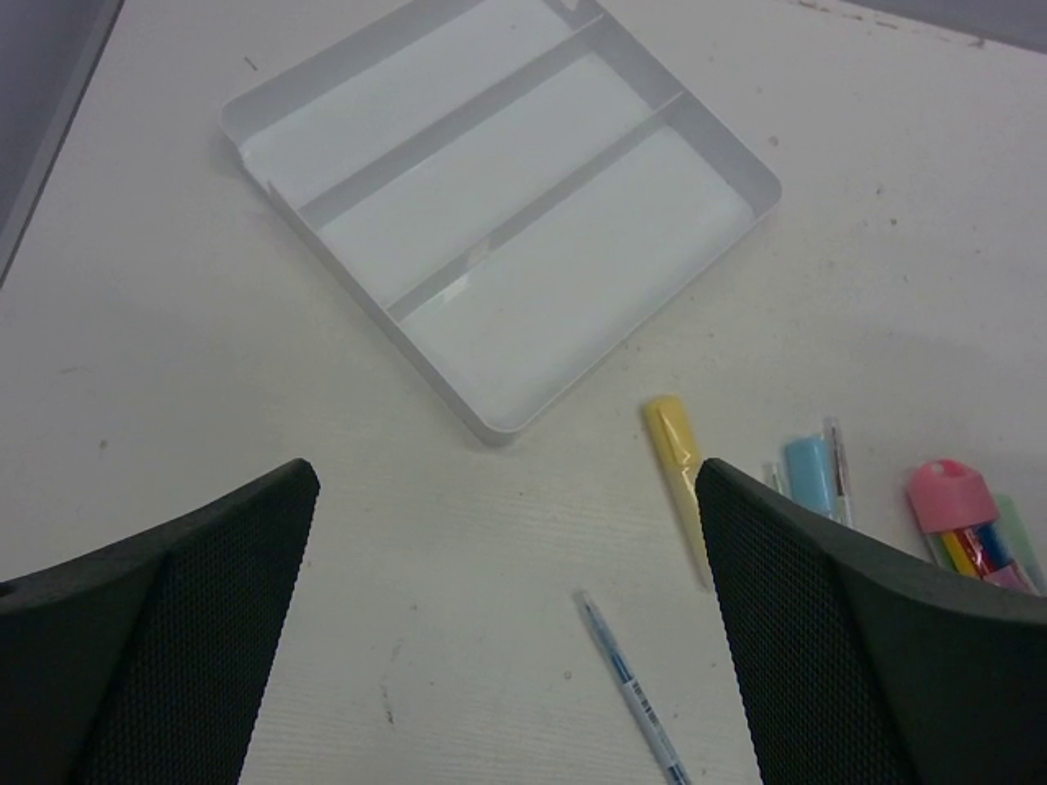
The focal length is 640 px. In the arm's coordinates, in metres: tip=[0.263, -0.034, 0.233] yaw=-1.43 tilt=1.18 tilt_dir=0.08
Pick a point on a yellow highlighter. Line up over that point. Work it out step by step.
Yellow highlighter: at (678, 468)
Where the gripper would land: (456, 570)
Gap right in the picture ≈ 0.127 m
Gap up in the picture ≈ 0.059 m
Picture right, in the arm's axes = (cos(yaw), sin(yaw)) = (cos(-1.43), sin(-1.43)) = (0.140, -0.990)
Picture up, in the arm's axes = (-sin(yaw), cos(yaw)) = (0.990, 0.140)
Move = gap right × picture right + gap up × picture up = 0.127 × (0.140, -0.990) + 0.059 × (0.990, 0.140) = (0.076, -0.117) m
Goal = tip + move = (0.263, -0.034) + (0.076, -0.117) = (0.339, -0.151) m
Length of the move = √(0.076² + (-0.117)²) = 0.140 m
Lined up already (within 0.02 m)? 0.140 ≥ 0.02, so no
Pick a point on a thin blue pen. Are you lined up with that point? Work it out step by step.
Thin blue pen: at (630, 687)
Where the gripper would land: (456, 570)
Gap right in the picture ≈ 0.096 m
Gap up in the picture ≈ -0.062 m
Picture right, in the arm's axes = (cos(yaw), sin(yaw)) = (cos(-1.43), sin(-1.43)) = (0.140, -0.990)
Picture up, in the arm's axes = (-sin(yaw), cos(yaw)) = (0.990, 0.140)
Move = gap right × picture right + gap up × picture up = 0.096 × (0.140, -0.990) + (-0.062) × (0.990, 0.140) = (-0.048, -0.104) m
Goal = tip + move = (0.263, -0.034) + (-0.048, -0.104) = (0.215, -0.138) m
Length of the move = √((-0.048)² + (-0.104)²) = 0.115 m
Lined up (within 0.02 m)? 0.115 ≥ 0.02, so no
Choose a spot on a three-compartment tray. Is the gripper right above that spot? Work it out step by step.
Three-compartment tray: at (557, 278)
Where the gripper would land: (456, 570)
Gap right in the picture ≈ 0.057 m
Gap up in the picture ≈ 0.183 m
Picture right, in the arm's axes = (cos(yaw), sin(yaw)) = (cos(-1.43), sin(-1.43)) = (0.140, -0.990)
Picture up, in the arm's axes = (-sin(yaw), cos(yaw)) = (0.990, 0.140)
Move = gap right × picture right + gap up × picture up = 0.057 × (0.140, -0.990) + 0.183 × (0.990, 0.140) = (0.189, -0.031) m
Goal = tip + move = (0.263, -0.034) + (0.189, -0.031) = (0.452, -0.065) m
Length of the move = √(0.189² + (-0.031)²) = 0.192 m
Lined up (within 0.02 m)? 0.192 ≥ 0.02, so no
